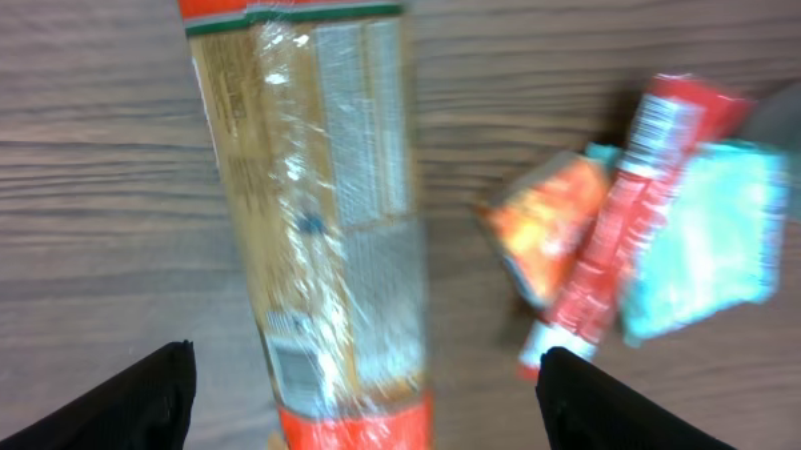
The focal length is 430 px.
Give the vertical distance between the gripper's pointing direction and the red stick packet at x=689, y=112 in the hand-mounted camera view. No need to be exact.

3 cm up

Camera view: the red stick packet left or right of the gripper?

right

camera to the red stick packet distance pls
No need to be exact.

18 cm

